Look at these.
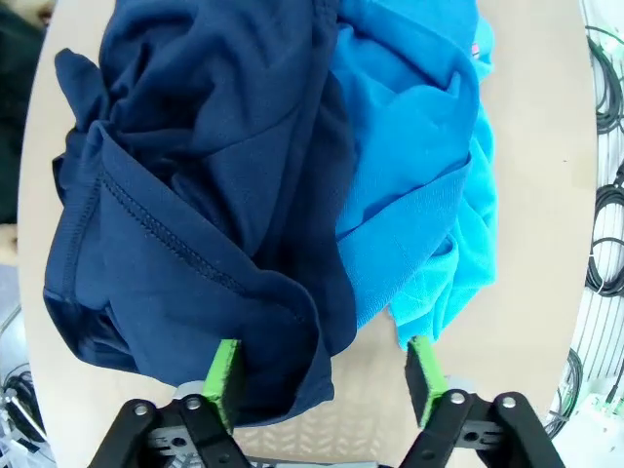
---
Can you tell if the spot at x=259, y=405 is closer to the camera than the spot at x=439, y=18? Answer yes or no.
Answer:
Yes.
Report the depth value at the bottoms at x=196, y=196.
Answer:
Approx. 13.4 centimetres.
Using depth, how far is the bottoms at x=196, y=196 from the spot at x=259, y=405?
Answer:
Approx. 9.8 centimetres.
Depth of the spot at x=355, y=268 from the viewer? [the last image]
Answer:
Approx. 17.7 centimetres.
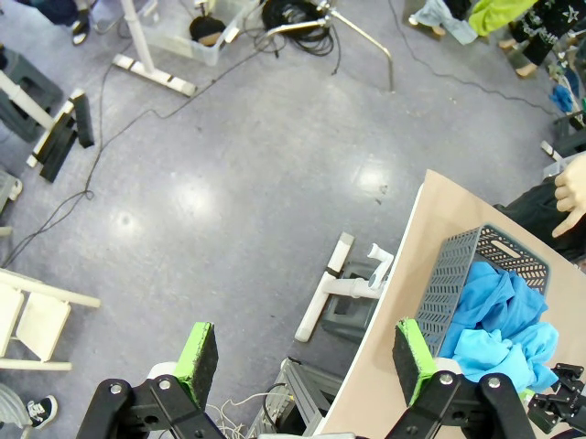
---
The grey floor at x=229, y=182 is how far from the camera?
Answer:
Approx. 144.1 centimetres.
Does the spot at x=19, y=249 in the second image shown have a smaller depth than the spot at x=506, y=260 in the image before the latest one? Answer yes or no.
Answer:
No.
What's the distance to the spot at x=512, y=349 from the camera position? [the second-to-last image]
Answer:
Approx. 29.7 centimetres.
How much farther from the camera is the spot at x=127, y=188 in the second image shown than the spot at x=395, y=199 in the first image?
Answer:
118.3 centimetres.
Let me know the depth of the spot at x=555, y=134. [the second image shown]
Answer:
Approx. 185.5 centimetres.
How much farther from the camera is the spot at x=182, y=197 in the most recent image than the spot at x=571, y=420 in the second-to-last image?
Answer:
96.0 centimetres.
